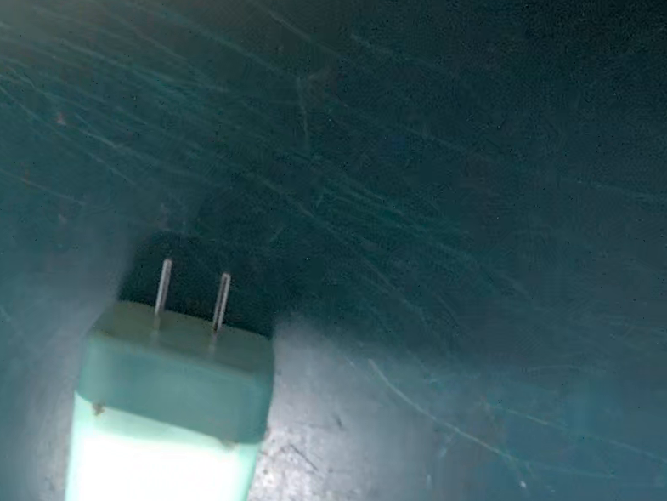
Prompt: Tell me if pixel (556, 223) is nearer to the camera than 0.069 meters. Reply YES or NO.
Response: NO

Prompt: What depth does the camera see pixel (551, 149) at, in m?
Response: approximately 0.139 meters

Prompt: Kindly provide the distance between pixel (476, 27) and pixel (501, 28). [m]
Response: approximately 0.005 meters

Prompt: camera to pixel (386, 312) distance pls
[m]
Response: approximately 0.140 meters

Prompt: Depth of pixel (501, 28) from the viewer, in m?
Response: approximately 0.134 meters

